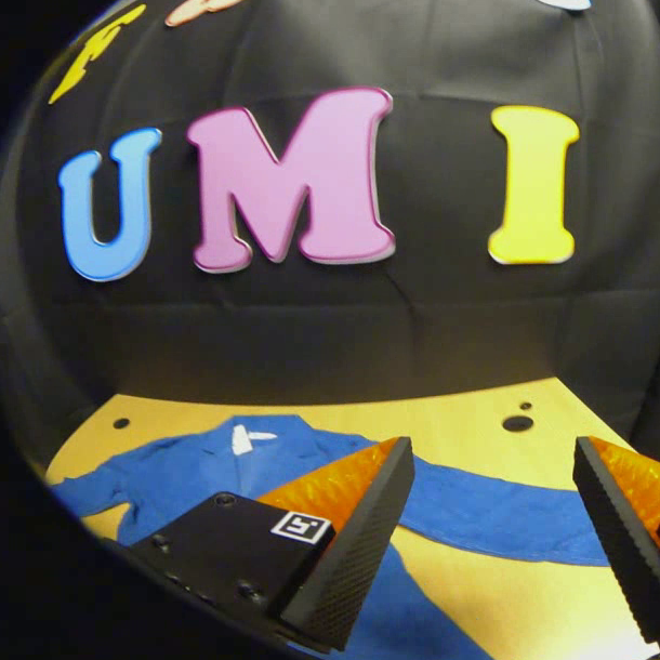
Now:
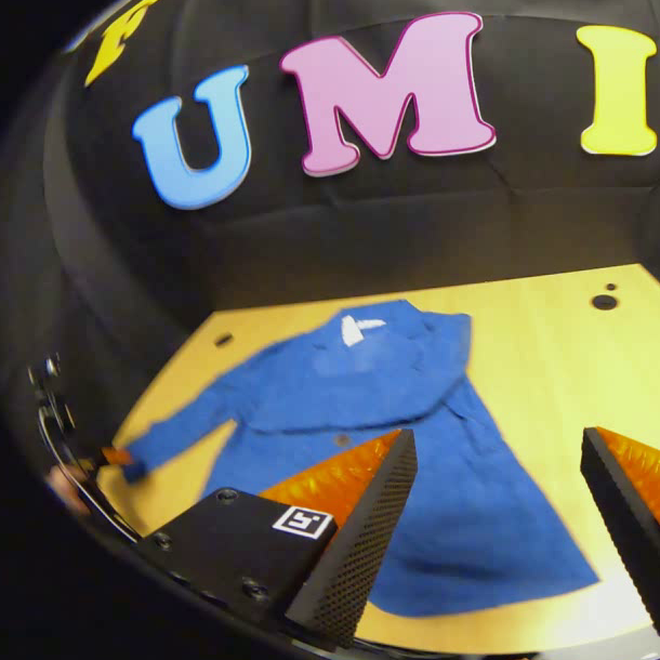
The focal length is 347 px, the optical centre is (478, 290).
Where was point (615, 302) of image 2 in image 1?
[530, 422]
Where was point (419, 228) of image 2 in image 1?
[308, 340]
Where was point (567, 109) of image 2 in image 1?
[475, 209]
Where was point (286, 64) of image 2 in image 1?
[191, 135]
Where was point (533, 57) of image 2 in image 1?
[442, 146]
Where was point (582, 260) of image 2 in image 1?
[493, 377]
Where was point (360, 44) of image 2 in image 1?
[265, 121]
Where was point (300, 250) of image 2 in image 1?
[190, 348]
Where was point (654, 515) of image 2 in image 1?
on the gripper
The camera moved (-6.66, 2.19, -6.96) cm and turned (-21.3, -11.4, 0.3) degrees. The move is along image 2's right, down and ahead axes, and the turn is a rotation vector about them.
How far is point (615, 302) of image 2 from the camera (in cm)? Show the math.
In image 1: (530, 422)
Lens distortion: too large to triangulate
Depth by eye ≈ 64.8 cm
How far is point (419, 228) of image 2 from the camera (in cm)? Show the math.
In image 1: (308, 340)
Lens distortion: too large to triangulate
Depth by eye ≈ 67.7 cm
